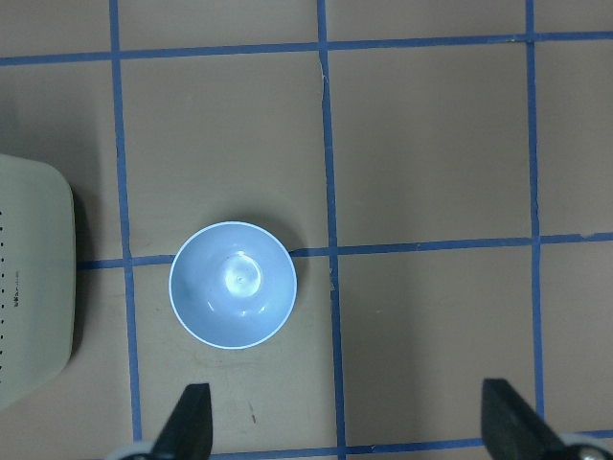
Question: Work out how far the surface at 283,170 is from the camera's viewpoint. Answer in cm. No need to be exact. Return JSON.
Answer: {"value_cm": 51}

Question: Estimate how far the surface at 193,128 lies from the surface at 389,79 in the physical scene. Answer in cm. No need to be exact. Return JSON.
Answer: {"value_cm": 23}

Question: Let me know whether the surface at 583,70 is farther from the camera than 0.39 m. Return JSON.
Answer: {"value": true}

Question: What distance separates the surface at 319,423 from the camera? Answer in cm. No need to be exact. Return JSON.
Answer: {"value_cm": 55}

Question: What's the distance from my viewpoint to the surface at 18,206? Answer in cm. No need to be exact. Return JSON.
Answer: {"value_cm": 40}

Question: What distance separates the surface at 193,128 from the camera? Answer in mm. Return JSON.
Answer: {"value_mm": 506}

